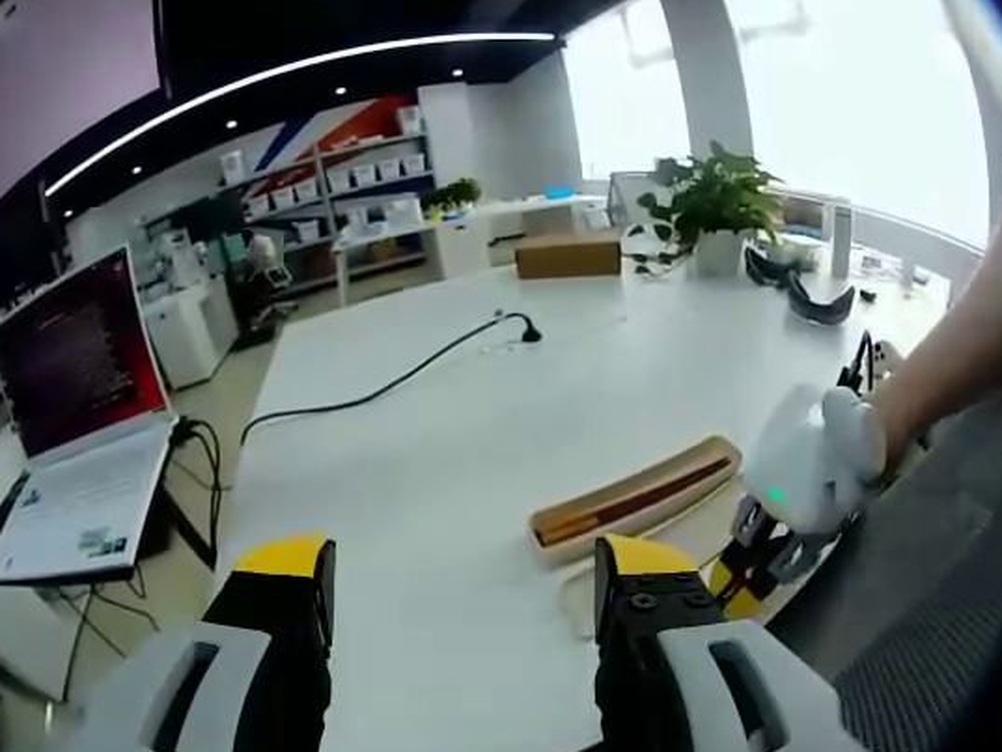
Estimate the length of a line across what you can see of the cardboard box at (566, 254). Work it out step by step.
Physical size ≈ 29.3 cm
Opposite edges: (515, 257), (620, 252)
Apparent size = sqrt((620 - 515)^2 + (257 - 252)^2) = 105 px
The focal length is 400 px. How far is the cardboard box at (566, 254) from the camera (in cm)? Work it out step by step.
Distance = focal length * physical size / apparent size = 400 * 29.3 / 105 = 111.6 cm
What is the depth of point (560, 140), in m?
4.444
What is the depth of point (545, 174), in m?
5.013
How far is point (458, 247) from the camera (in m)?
3.058
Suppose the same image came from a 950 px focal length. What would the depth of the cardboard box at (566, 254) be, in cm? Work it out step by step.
Distance = focal length * physical size / apparent size = 950 * 29.3 / 105 = 265.1 cm
